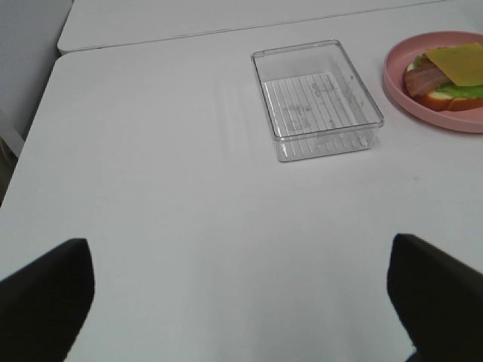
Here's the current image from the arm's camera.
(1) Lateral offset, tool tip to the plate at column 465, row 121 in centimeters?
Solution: right by 28.2cm
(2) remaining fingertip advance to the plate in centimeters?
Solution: 34.7cm
